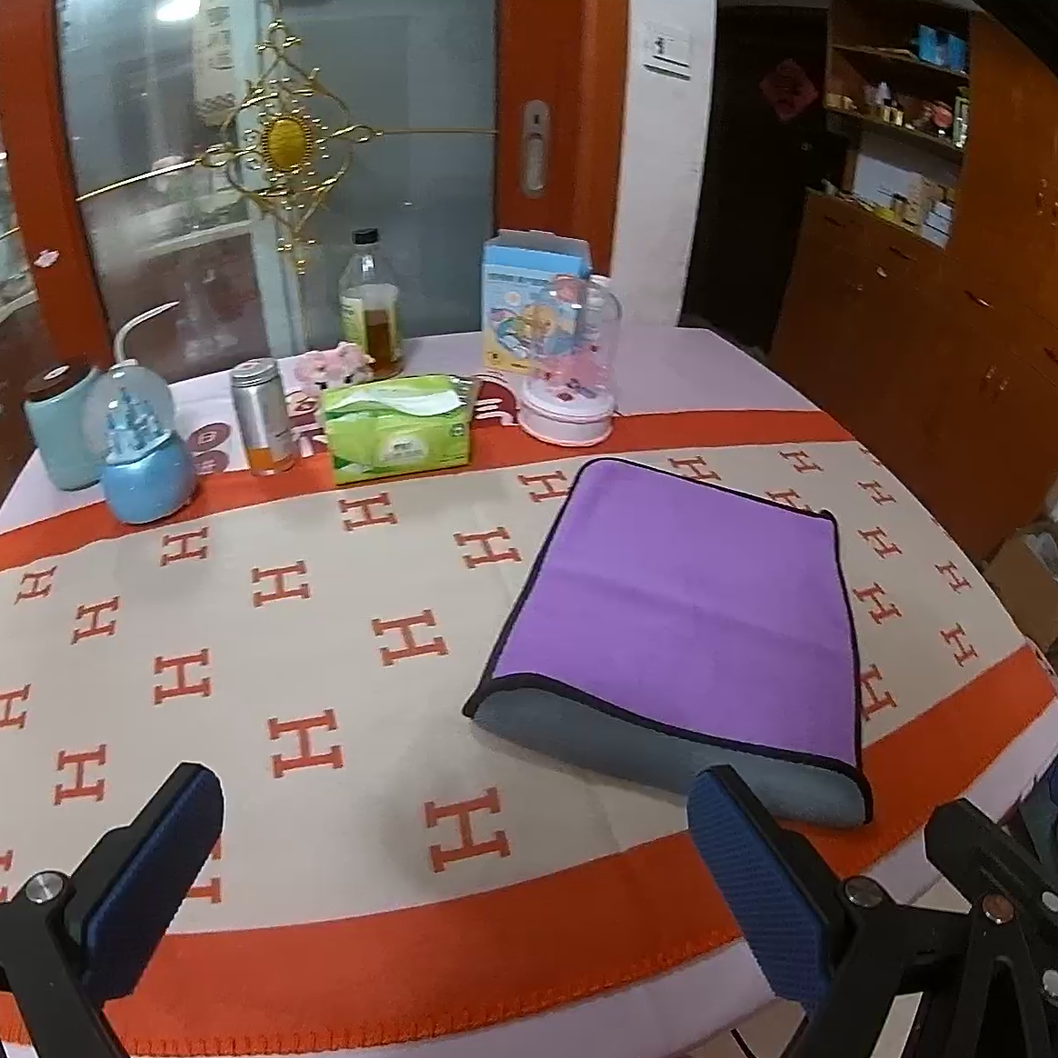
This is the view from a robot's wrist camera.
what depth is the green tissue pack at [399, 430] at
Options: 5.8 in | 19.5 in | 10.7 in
19.5 in
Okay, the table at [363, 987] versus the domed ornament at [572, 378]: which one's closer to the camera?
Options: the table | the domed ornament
the table
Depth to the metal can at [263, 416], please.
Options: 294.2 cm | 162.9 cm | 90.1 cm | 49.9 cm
49.9 cm
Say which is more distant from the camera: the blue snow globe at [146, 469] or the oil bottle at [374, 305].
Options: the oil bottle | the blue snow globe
the oil bottle
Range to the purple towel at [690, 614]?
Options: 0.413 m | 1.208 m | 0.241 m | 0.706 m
0.413 m
